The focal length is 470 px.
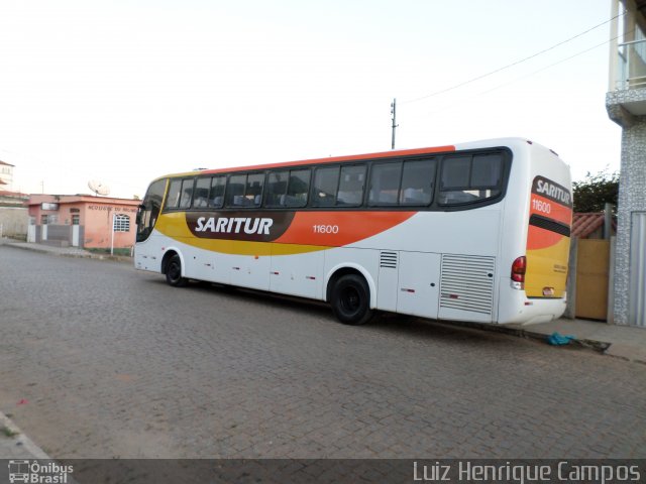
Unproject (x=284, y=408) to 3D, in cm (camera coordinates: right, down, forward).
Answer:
(-37, 161, 453)

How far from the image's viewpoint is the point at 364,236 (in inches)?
358

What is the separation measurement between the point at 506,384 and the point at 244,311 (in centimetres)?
602

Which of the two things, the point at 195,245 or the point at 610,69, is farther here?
the point at 195,245

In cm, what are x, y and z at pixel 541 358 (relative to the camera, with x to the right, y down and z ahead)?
(340, 181, 732)

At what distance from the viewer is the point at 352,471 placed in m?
3.44

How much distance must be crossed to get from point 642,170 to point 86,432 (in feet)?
36.5

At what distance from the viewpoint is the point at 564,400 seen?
5.23 metres

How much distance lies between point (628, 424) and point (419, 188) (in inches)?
188

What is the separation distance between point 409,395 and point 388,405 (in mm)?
441

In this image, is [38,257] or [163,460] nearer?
[163,460]

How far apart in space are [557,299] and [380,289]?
3.07 metres

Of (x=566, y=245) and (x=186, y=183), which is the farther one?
(x=186, y=183)

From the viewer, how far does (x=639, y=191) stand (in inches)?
394

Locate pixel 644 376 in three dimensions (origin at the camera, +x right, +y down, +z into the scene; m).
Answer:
(4.50, 1.89, 6.59)

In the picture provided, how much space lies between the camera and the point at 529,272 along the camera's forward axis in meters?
7.33

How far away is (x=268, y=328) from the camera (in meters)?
8.40

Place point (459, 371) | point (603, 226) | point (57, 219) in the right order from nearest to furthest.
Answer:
point (459, 371) < point (603, 226) < point (57, 219)

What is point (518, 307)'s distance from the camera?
23.6 feet

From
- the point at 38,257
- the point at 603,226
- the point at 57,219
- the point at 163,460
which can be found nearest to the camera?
the point at 163,460

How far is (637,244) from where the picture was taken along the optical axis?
993 centimetres

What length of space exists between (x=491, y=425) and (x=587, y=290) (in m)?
7.80

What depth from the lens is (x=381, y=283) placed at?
8.82 m
